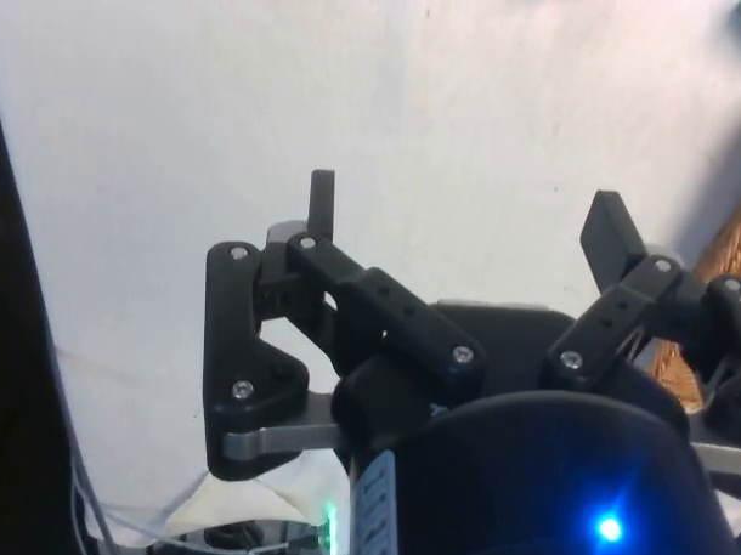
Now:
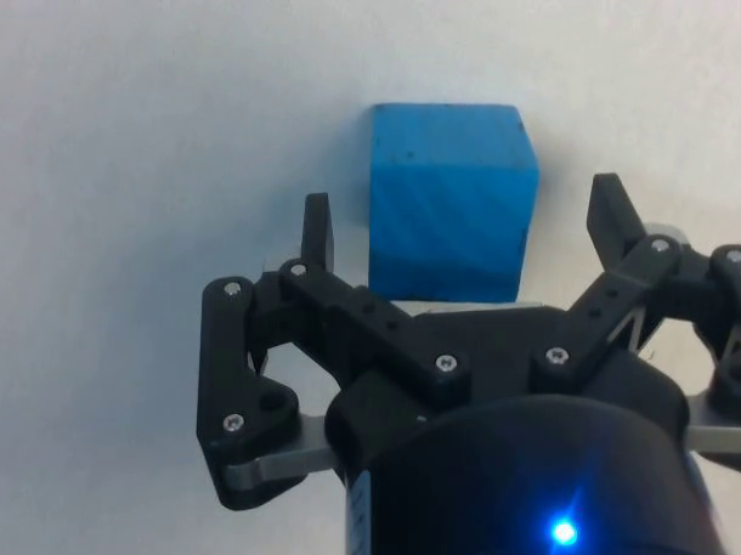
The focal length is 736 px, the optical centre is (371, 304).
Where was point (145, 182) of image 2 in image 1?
out of view
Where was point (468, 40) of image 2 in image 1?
out of view
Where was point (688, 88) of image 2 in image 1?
out of view
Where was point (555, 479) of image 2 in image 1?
on the gripper
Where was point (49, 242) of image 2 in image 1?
out of view
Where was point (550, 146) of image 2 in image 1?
out of view
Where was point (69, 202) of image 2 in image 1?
out of view
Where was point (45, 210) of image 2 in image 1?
out of view
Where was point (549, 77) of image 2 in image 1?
out of view
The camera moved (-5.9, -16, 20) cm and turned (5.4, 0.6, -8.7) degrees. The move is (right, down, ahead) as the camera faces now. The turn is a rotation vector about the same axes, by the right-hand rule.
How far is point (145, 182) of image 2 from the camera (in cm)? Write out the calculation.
Match in image 1: out of view, so can't triangulate
Depth ~ 27.5 cm
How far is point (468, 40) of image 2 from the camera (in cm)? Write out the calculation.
Match in image 1: out of view, so can't triangulate
Depth ~ 24.1 cm
